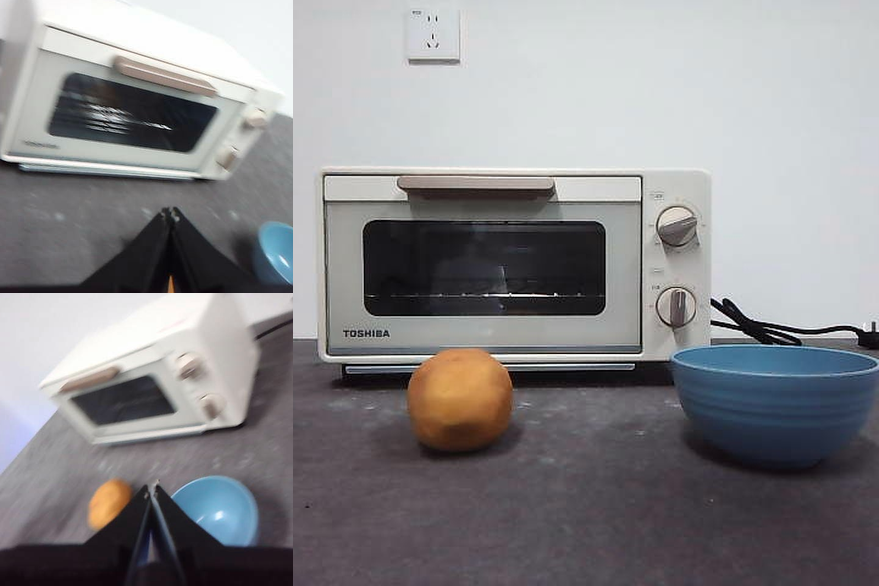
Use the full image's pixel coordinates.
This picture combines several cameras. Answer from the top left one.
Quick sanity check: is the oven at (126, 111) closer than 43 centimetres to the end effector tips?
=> yep
